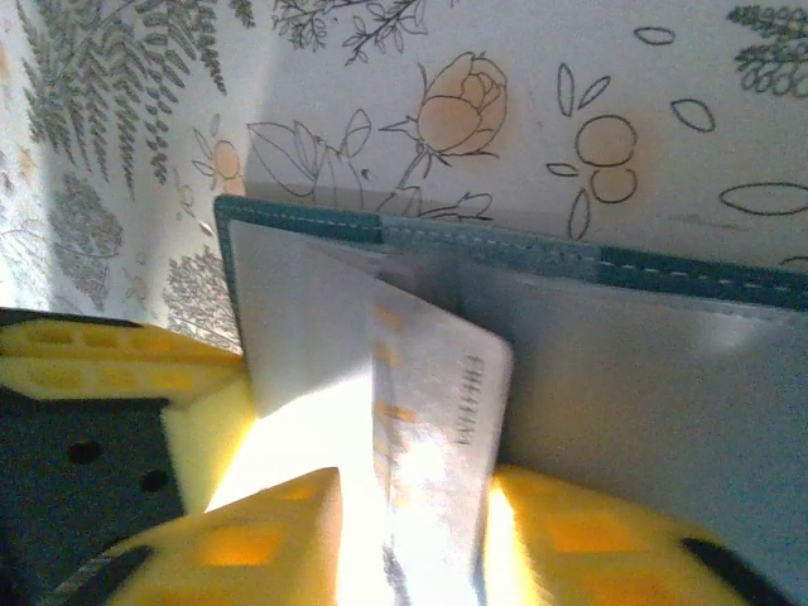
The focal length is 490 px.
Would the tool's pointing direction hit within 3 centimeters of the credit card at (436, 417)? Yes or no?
yes
